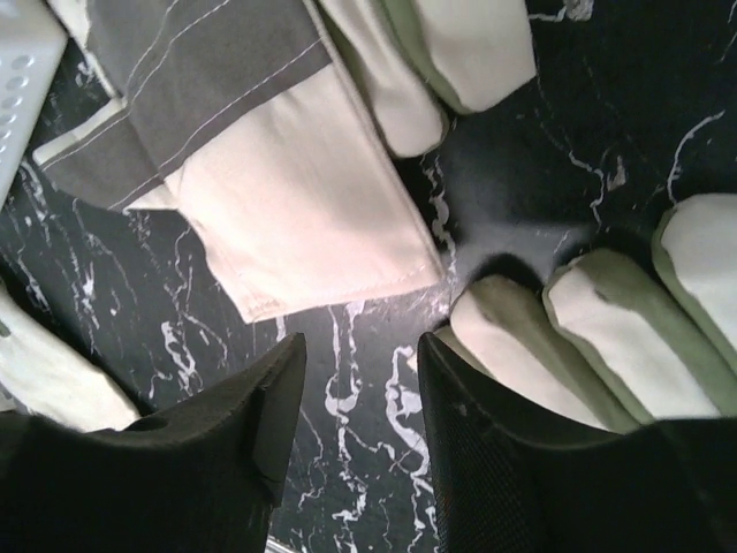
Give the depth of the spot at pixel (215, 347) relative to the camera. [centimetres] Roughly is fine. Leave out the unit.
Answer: 29
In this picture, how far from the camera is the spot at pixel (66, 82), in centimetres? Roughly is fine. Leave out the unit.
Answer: 24
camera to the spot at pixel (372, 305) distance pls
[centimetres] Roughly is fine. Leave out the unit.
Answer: 21
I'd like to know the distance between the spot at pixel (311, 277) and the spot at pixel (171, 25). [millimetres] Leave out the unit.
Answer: 111
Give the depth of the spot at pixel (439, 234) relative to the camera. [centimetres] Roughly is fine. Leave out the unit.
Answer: 18
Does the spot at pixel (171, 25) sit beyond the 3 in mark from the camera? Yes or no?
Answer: Yes.
